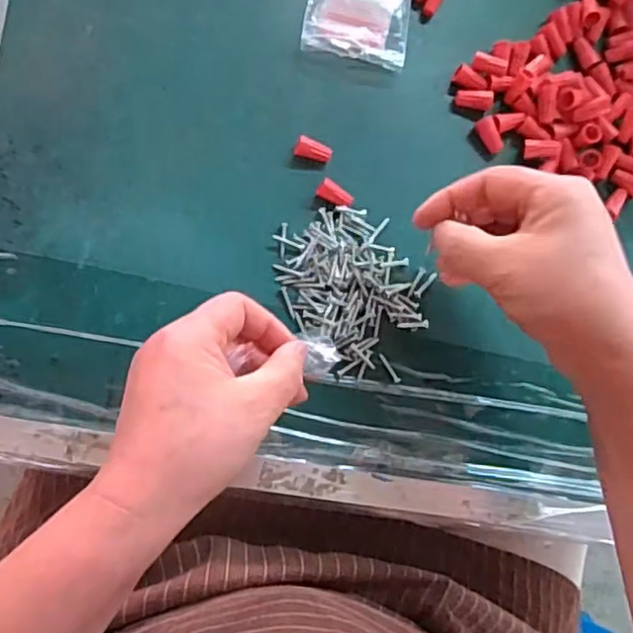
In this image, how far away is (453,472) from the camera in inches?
15.68

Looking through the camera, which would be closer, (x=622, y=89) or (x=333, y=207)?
(x=333, y=207)

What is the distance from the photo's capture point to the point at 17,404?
0.36m

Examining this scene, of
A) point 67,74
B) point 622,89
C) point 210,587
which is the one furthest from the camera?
point 622,89

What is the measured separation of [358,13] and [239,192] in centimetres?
13.9

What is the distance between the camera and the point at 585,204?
310 millimetres

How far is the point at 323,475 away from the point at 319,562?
56mm

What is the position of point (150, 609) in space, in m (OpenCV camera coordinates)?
(-0.096, 0.170, 0.358)

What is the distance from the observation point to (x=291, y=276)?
1.306 feet

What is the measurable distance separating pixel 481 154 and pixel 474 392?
157 mm

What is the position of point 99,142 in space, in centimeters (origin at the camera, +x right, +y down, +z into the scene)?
(-13.5, -10.7, 39.6)

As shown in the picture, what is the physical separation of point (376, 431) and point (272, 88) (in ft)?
0.74

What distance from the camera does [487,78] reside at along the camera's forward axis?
17.16 inches

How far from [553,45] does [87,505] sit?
1.334 ft

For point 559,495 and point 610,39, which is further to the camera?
point 610,39

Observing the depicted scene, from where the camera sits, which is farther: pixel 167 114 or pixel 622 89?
pixel 622 89

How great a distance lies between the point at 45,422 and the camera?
0.36 m

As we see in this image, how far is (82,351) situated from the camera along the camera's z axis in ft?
1.23

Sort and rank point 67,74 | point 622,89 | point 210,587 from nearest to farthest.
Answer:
point 210,587 → point 67,74 → point 622,89

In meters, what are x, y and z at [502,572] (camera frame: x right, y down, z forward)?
(0.136, 0.190, 0.477)

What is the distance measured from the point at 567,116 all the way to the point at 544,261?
0.592 ft

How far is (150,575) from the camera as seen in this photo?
0.38 m

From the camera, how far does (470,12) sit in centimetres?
45.1
